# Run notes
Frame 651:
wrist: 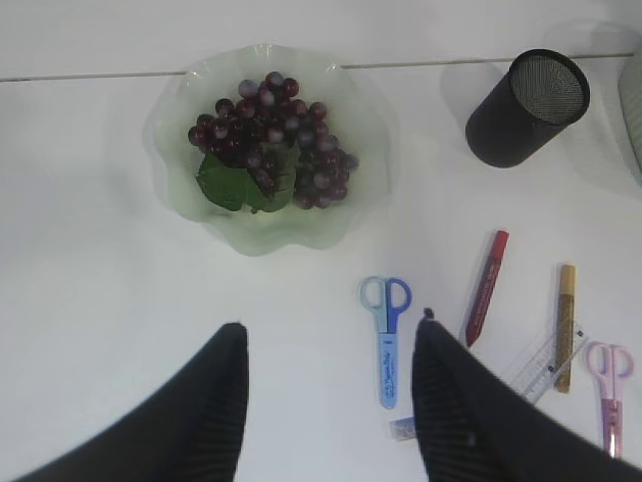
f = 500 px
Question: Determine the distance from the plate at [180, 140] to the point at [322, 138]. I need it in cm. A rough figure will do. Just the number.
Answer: 13

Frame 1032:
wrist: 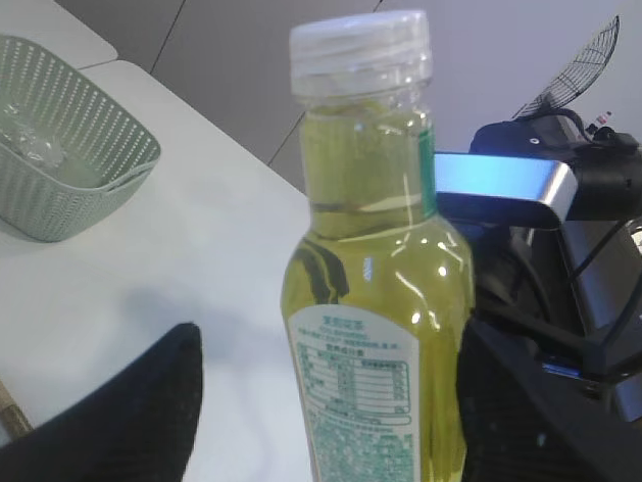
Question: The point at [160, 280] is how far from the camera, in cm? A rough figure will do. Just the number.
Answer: 54

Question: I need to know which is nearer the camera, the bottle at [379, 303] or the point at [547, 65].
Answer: bottle at [379, 303]

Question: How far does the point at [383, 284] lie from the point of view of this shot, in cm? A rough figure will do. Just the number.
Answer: 12

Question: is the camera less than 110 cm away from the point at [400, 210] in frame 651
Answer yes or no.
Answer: yes

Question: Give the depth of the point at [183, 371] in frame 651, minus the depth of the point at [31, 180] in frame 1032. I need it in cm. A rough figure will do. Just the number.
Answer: -33

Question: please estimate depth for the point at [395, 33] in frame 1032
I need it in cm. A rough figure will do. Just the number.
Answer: 11

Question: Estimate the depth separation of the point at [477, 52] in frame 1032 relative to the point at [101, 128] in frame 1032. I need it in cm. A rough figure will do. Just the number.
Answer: 23

